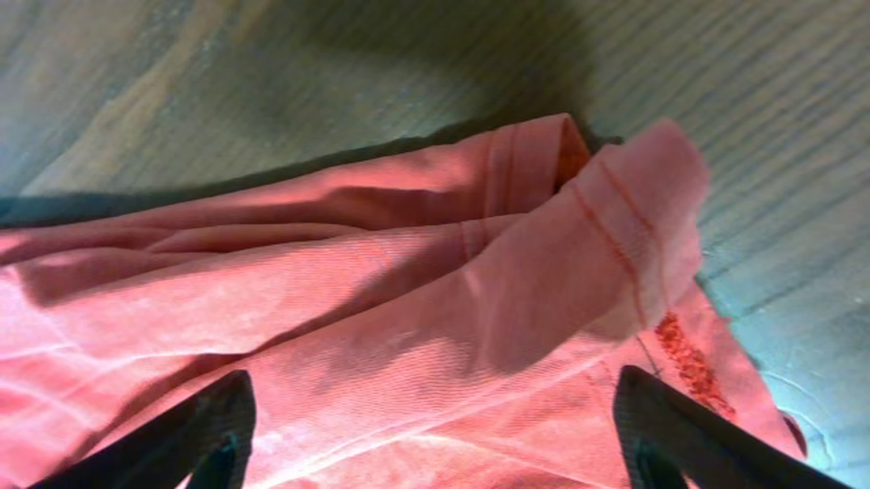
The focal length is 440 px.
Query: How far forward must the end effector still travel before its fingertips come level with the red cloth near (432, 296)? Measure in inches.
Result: Roughly 1.4 in.
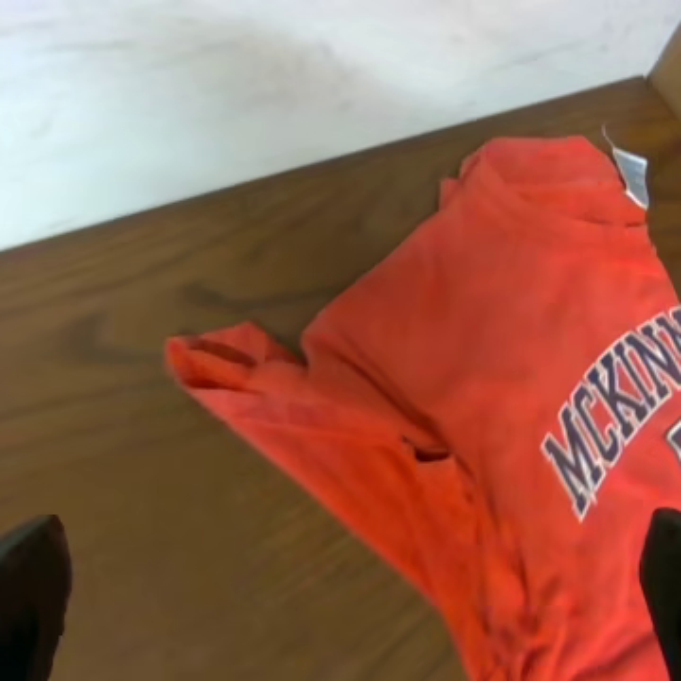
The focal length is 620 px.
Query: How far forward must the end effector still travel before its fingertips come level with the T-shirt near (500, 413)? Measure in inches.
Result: Roughly 9.0 in.
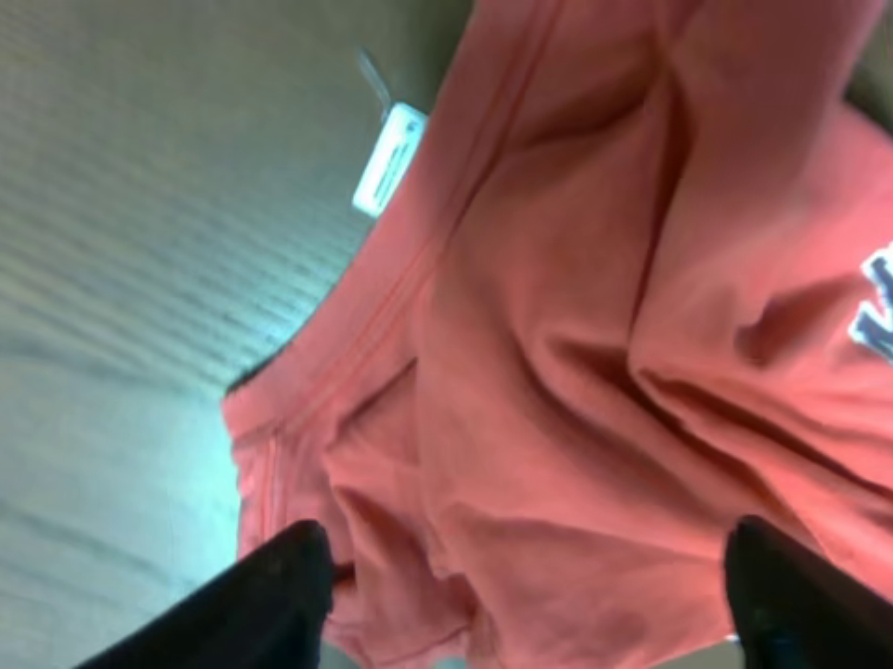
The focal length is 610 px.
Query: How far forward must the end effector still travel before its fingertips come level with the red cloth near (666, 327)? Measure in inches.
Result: Roughly 4.0 in.
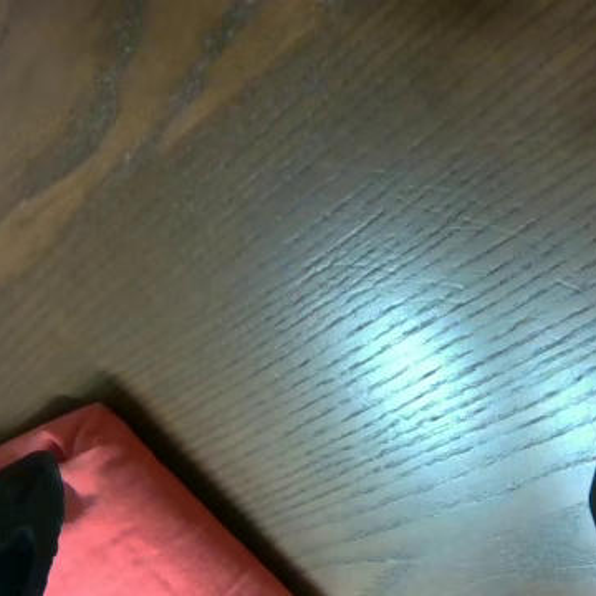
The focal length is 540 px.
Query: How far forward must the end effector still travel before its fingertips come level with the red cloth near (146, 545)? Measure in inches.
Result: Roughly 2.9 in.
